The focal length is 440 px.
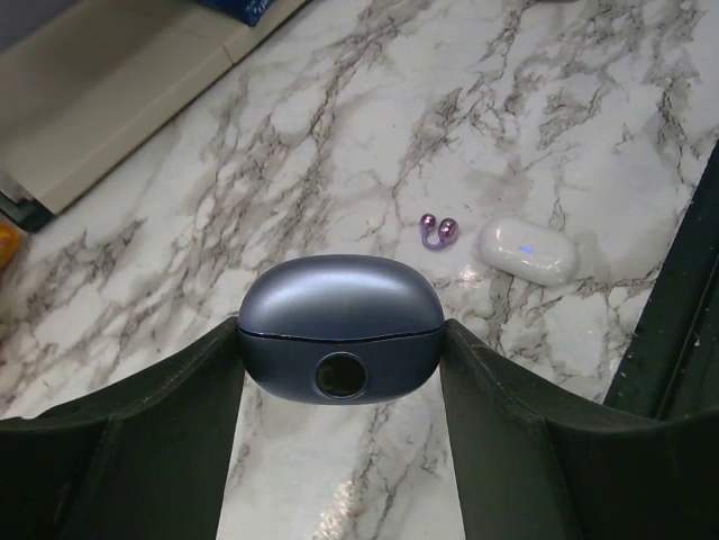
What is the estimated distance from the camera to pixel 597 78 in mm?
387

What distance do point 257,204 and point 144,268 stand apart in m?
0.106

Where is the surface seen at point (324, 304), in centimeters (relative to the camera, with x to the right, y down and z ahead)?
(-1.1, 0.8, 12.4)

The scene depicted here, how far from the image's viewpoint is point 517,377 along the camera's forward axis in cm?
9.6

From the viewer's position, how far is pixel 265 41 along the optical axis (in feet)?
1.581

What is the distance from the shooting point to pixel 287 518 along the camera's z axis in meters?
0.258

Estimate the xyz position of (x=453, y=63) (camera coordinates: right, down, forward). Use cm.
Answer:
(8.7, -20.4, 42.2)

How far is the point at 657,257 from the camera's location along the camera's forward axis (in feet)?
0.988

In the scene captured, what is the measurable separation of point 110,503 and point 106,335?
0.313 m

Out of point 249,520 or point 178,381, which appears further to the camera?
point 249,520

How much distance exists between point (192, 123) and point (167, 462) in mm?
419

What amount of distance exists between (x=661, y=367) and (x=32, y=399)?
0.430 metres

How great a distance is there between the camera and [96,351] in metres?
0.329

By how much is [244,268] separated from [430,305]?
0.244 metres

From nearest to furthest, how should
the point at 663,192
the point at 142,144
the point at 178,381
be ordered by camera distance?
1. the point at 178,381
2. the point at 663,192
3. the point at 142,144

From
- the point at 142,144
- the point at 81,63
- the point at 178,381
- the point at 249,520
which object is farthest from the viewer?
the point at 81,63

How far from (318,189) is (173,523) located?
0.310 metres

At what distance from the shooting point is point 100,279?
360mm

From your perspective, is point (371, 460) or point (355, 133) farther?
point (355, 133)

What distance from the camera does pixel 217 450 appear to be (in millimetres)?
113

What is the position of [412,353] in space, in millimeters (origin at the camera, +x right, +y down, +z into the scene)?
(15, 23, 128)

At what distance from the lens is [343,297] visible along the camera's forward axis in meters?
0.125
